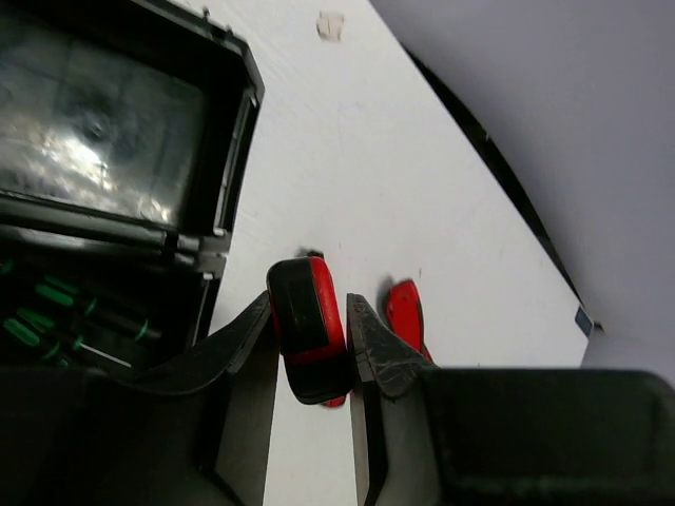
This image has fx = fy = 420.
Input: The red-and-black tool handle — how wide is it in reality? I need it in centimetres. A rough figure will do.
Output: 2 cm
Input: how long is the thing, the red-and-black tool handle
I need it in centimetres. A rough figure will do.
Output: 4 cm
